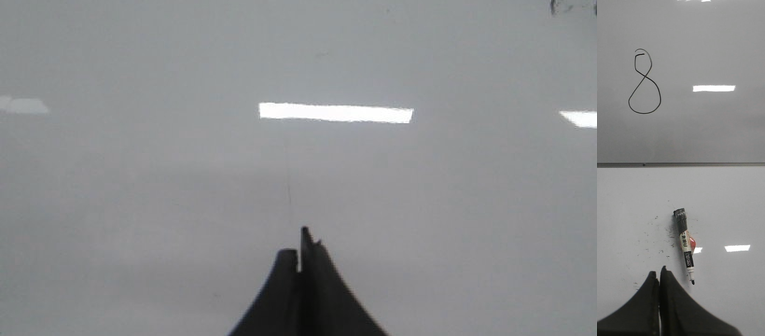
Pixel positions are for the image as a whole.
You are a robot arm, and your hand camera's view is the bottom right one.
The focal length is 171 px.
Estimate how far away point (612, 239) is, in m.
0.343
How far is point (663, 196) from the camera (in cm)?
34.5
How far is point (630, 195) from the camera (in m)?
0.352
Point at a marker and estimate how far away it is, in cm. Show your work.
Position in the image: (685, 246)
Edge pixels: (678, 209), (694, 276)
Size in pixels = √((694 − 678)² + (276 − 209)²) = 69 px
Real size ≈ 12.3 cm
Depth = focal length × real size ÷ size in pixels = 171 × 12.3 ÷ 69 = 30.5 cm
